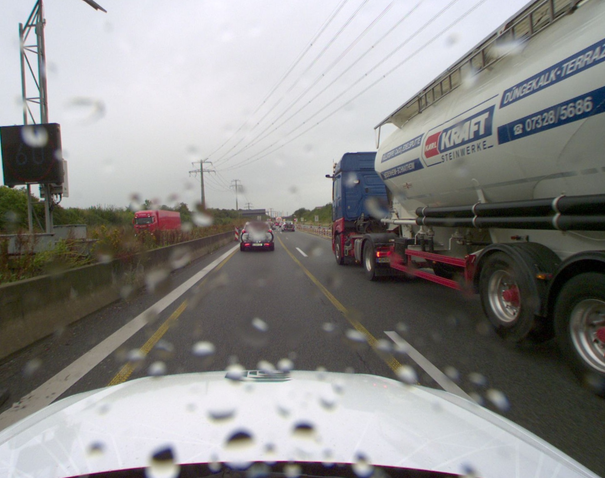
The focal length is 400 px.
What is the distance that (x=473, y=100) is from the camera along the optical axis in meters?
5.44

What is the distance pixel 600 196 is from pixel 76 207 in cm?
7584

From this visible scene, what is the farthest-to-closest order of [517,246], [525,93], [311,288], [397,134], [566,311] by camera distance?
[311,288], [397,134], [517,246], [525,93], [566,311]

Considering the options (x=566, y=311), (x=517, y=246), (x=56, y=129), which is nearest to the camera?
(x=566, y=311)

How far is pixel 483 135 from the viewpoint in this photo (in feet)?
16.8

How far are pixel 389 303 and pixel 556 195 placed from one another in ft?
11.7

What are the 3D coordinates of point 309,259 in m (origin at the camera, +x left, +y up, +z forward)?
(-0.19, -0.79, 16.31)

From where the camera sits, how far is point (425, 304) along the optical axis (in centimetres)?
752

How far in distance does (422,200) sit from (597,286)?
393 centimetres

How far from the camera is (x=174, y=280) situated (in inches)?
409

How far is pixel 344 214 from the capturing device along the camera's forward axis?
12.9 meters

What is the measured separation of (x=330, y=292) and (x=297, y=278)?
2.21 m

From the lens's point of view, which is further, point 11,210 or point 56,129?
point 11,210

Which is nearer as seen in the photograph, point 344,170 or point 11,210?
point 344,170

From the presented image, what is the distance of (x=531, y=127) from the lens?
14.0ft

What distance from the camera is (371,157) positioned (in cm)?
1307

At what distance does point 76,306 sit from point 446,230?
641 cm

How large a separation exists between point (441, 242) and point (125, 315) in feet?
19.1

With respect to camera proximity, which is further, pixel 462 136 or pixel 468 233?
pixel 468 233

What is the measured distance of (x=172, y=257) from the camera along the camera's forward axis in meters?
12.6

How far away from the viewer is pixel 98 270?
6973 mm

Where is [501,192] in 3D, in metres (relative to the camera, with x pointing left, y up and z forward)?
(-2.40, 0.57, 5.23)

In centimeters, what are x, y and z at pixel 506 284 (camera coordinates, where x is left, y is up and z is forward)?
(-226, -50, 487)
